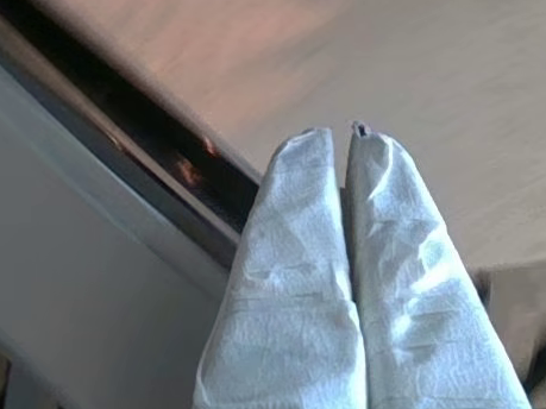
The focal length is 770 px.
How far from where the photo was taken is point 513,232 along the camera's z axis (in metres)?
0.387

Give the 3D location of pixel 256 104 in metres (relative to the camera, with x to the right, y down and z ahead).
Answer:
(-0.009, -0.052, 0.392)

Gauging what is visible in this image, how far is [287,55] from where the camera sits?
0.391 meters

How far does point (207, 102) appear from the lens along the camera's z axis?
394mm

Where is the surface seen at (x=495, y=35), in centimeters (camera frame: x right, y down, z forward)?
(11.1, -8.5, 38.5)

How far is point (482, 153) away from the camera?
387mm

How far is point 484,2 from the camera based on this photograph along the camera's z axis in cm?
38.5

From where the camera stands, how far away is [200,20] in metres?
0.393

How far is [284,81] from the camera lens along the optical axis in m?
0.391

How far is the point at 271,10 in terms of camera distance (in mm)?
391

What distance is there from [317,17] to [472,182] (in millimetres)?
115

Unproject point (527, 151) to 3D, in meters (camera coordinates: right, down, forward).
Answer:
(0.127, -0.027, 0.386)

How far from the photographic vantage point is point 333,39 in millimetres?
389
